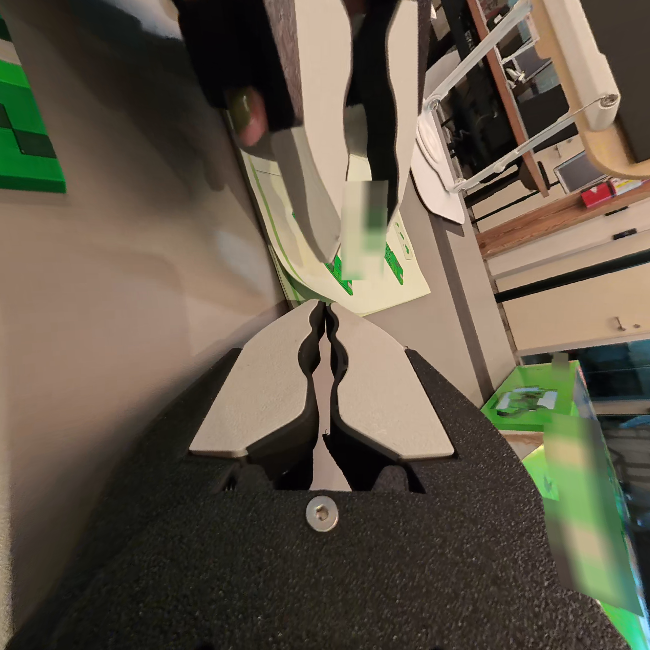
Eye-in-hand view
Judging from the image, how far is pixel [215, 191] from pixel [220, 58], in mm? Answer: 57 mm
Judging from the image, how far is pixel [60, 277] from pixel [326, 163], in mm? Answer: 97 mm
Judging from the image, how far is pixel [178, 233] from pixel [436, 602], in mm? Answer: 137 mm
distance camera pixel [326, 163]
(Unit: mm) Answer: 99 mm
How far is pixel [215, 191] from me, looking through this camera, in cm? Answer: 13.5 cm
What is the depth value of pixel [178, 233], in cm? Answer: 11.7 cm
